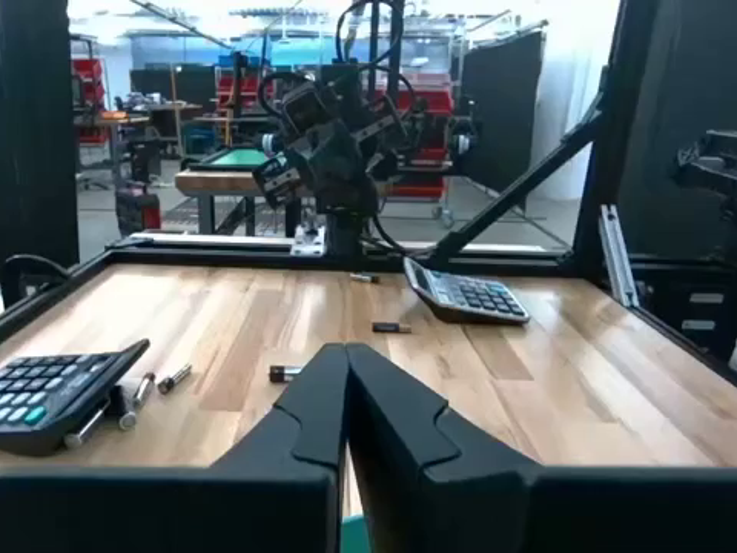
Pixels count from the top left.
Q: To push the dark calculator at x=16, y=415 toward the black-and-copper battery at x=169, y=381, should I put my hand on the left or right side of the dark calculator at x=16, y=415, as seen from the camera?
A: Left
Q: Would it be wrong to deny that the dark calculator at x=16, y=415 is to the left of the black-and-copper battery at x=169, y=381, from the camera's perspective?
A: Yes
